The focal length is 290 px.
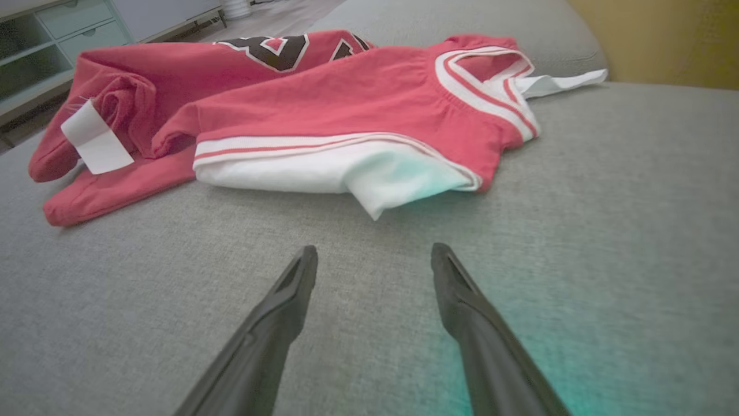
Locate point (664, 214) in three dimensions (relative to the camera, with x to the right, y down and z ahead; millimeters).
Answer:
(127, -7, 118)

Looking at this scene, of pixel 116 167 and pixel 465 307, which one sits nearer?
pixel 465 307

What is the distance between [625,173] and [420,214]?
105 millimetres

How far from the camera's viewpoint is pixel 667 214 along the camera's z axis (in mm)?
118

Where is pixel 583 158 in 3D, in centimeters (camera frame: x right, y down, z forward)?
(11.4, -3.9, 14.9)

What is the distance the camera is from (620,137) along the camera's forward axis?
15.9 centimetres

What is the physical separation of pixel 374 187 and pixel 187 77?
0.650 ft

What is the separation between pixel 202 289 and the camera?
0.411ft

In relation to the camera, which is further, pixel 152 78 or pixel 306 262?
pixel 152 78

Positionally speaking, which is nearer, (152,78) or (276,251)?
(276,251)

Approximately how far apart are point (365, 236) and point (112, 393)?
4.54 inches

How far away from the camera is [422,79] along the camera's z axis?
0.647 feet

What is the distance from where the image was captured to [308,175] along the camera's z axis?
13.4cm

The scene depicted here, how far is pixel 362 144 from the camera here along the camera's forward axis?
0.133 meters

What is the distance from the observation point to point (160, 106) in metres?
0.215

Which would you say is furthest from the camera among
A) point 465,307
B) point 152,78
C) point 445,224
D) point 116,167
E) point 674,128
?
point 152,78

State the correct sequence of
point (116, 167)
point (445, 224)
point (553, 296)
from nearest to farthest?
point (553, 296)
point (445, 224)
point (116, 167)

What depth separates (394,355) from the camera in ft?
0.317

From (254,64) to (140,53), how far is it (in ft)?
0.275

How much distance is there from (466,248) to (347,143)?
0.075 metres

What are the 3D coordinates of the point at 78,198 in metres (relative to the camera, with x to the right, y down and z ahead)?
(-0.185, -0.021, 0.173)

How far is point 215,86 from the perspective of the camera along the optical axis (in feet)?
0.720
